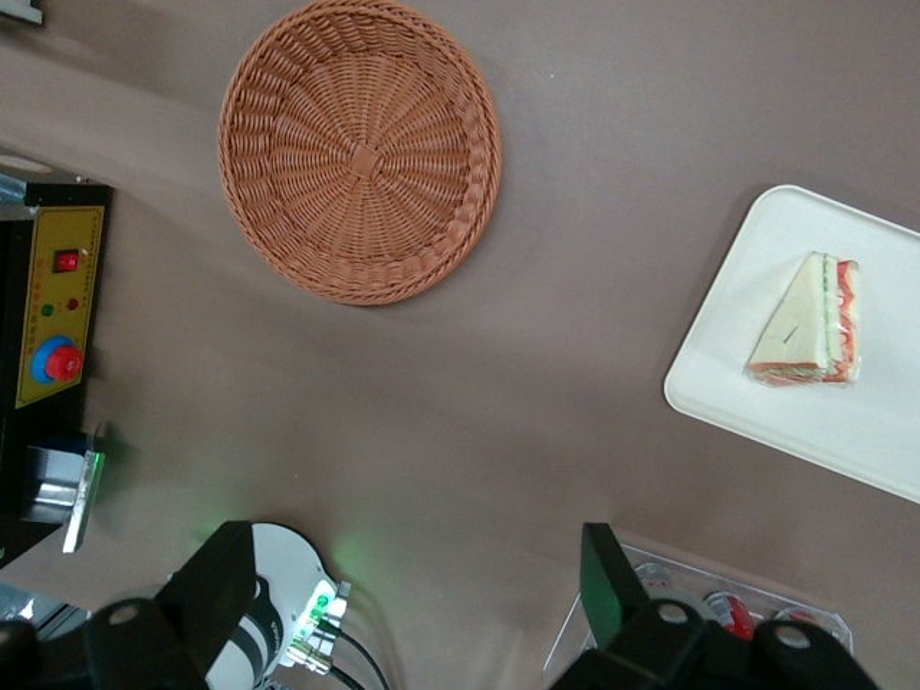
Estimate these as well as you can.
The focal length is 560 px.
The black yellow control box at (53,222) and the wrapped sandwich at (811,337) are 77 centimeters apart.
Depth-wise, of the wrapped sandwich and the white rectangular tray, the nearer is the wrapped sandwich.
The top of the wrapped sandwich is 11 centimeters above the work surface.
